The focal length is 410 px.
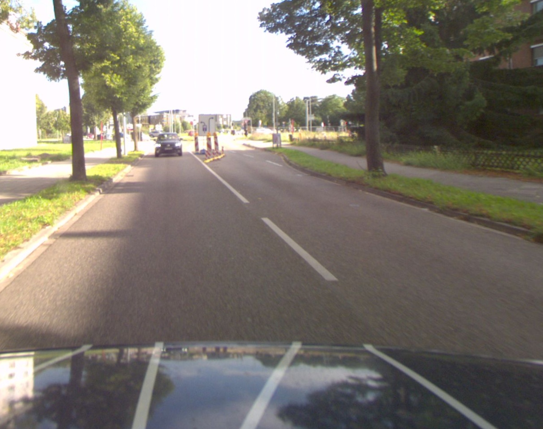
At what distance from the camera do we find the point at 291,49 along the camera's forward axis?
38.0 ft

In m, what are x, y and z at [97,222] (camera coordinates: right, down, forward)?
(-3.36, 0.21, 7.46)

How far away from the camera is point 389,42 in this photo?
12.7 metres

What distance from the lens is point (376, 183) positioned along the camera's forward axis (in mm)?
12141

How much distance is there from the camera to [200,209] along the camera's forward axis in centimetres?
917

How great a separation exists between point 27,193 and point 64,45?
14.4 ft

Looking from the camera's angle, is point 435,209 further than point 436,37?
No

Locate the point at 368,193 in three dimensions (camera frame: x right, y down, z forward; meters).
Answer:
(2.29, -0.61, 11.68)

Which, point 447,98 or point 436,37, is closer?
point 436,37

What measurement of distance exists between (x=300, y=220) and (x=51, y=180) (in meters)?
8.96

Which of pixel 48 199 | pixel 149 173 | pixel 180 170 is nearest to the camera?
pixel 48 199

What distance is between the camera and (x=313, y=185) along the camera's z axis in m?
13.8

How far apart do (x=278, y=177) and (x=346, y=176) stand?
2.69 meters

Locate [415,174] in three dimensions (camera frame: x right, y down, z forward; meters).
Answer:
(4.64, -1.49, 15.82)

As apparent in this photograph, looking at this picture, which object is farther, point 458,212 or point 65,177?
point 65,177

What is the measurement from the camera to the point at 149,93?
2956cm

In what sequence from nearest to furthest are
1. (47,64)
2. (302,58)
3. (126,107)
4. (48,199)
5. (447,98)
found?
(48,199) < (47,64) < (302,58) < (126,107) < (447,98)

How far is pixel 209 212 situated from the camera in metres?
8.87

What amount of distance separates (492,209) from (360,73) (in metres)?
6.22

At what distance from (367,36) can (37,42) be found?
952 cm

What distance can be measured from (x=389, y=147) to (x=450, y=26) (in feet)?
27.2

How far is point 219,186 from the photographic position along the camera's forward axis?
12802mm

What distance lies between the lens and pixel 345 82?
13.5 metres
